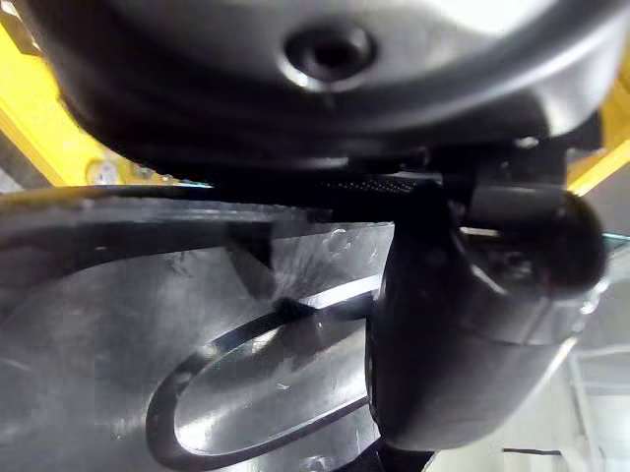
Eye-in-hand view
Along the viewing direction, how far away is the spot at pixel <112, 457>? 8 centimetres
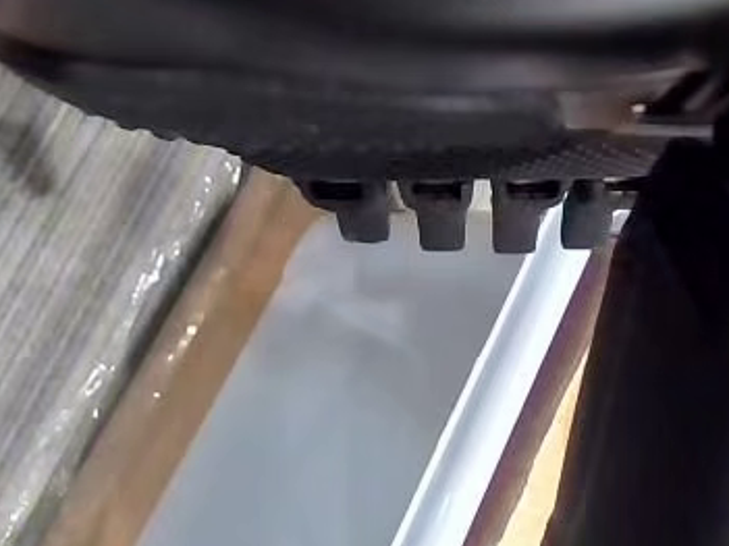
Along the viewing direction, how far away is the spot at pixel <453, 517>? 30 centimetres
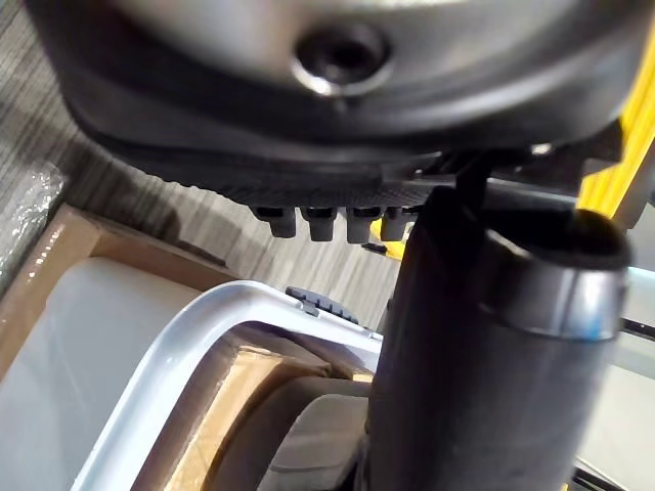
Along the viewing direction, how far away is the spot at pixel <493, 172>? 5 centimetres
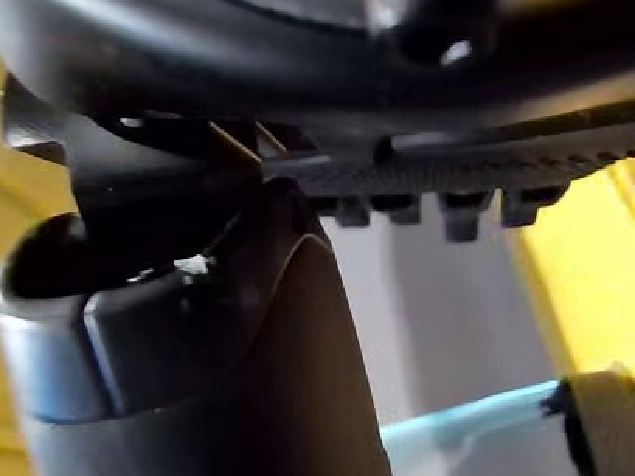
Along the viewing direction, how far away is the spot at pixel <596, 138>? 7 centimetres
